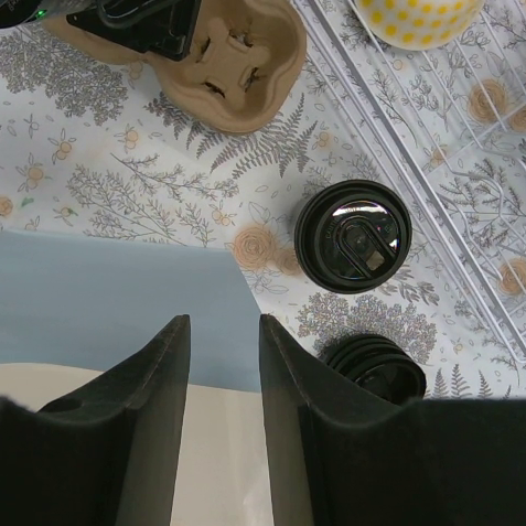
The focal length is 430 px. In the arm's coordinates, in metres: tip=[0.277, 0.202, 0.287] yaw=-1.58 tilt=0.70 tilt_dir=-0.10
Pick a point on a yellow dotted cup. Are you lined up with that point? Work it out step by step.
Yellow dotted cup: at (411, 24)
Where the gripper would land, going straight down: (206, 239)
Gap right in the image ≈ 0.168 m
Gap up in the image ≈ 0.182 m
Image right, in the arm's axes = (cos(yaw), sin(yaw)) = (cos(-1.58), sin(-1.58)) = (-0.009, -1.000)
Image up, in the arm's axes = (-sin(yaw), cos(yaw)) = (1.000, -0.009)
Move = gap right · image right + gap up · image up = 0.168 · (-0.009, -1.000) + 0.182 · (1.000, -0.009) = (0.180, -0.170) m
New position = tip + move = (0.277, 0.202) + (0.180, -0.170) = (0.457, 0.032) m
Distance to move = √(0.180² + (-0.170)²) = 0.248 m
Lined up (within 0.02 m)? 0.248 ≥ 0.02, so no
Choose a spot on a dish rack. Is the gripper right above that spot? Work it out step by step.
Dish rack: at (487, 186)
Where the gripper would land, going straight down: (206, 239)
Gap right in the image ≈ 0.283 m
Gap up in the image ≈ 0.052 m
Image right, in the arm's axes = (cos(yaw), sin(yaw)) = (cos(-1.58), sin(-1.58)) = (-0.009, -1.000)
Image up, in the arm's axes = (-sin(yaw), cos(yaw)) = (1.000, -0.009)
Move = gap right · image right + gap up · image up = 0.283 · (-0.009, -1.000) + 0.052 · (1.000, -0.009) = (0.049, -0.283) m
New position = tip + move = (0.277, 0.202) + (0.049, -0.283) = (0.326, -0.081) m
Distance to move = √(0.049² + (-0.283)²) = 0.287 m
Lined up (within 0.02 m)? 0.287 ≥ 0.02, so no
